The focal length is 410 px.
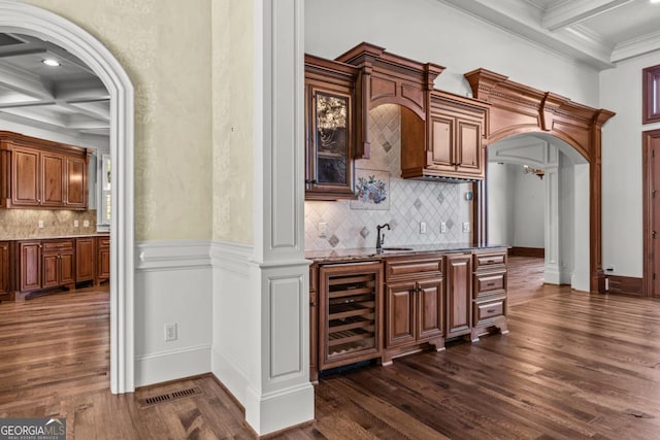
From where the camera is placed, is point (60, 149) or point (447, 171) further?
point (60, 149)

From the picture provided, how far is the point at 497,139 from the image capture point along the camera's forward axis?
16.8 ft

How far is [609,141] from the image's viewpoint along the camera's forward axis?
659 cm

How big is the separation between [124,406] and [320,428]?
4.12 ft

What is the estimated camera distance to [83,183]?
8.06 meters

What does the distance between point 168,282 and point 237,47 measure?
1699 mm

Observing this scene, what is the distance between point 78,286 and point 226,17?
6565mm

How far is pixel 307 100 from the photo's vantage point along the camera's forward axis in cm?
322

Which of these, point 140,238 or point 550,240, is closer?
point 140,238

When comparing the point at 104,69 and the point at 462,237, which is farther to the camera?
the point at 462,237

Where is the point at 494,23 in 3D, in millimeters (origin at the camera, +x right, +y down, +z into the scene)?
(2082, -2493, 5148)

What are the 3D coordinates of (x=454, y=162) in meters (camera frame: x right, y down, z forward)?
(1.28, -0.59, 4.19)

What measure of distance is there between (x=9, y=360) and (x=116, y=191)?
199cm

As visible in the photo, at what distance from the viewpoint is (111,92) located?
2713 millimetres

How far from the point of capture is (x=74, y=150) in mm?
7820

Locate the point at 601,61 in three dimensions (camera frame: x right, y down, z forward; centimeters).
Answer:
(420, -246, 629)

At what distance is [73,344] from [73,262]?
13.1ft

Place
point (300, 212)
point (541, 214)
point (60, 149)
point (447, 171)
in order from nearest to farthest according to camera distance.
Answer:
point (300, 212) < point (447, 171) < point (60, 149) < point (541, 214)

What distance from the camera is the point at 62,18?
8.30 ft

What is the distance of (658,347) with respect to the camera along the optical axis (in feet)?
12.1

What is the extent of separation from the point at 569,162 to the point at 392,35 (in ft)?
15.7

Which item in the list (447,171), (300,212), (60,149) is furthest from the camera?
(60,149)

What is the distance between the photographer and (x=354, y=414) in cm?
246
